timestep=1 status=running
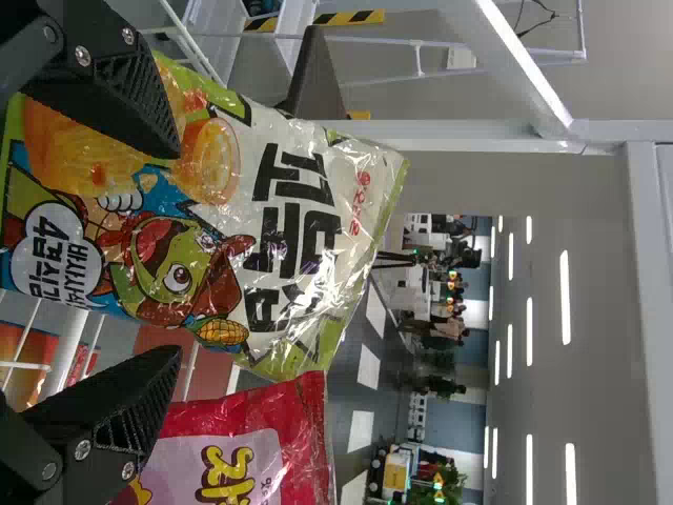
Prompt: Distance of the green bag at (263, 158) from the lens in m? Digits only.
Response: 0.226

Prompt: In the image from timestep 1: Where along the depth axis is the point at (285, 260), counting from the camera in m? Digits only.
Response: 0.230

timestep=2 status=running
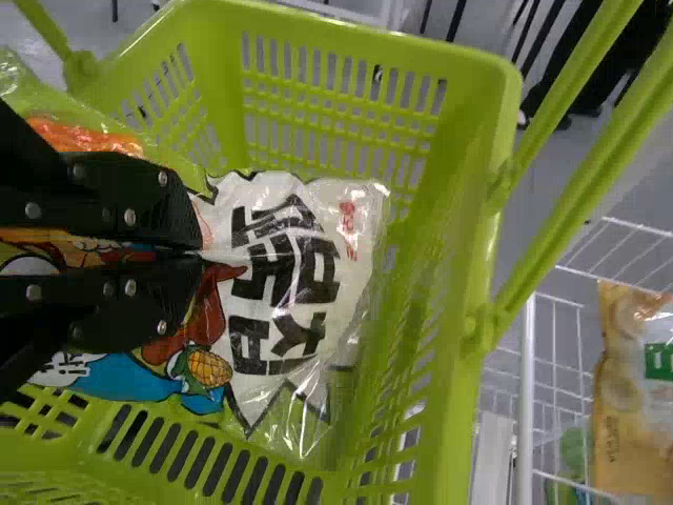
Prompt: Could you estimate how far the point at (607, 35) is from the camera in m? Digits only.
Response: 0.153

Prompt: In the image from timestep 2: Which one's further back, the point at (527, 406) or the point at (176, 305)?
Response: point at (527, 406)

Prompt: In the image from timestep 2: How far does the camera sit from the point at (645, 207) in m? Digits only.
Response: 1.533

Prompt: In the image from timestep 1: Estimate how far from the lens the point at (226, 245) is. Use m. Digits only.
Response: 0.219

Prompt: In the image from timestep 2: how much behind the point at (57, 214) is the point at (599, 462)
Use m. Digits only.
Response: 0.216

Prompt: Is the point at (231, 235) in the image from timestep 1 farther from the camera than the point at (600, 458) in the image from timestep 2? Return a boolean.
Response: false

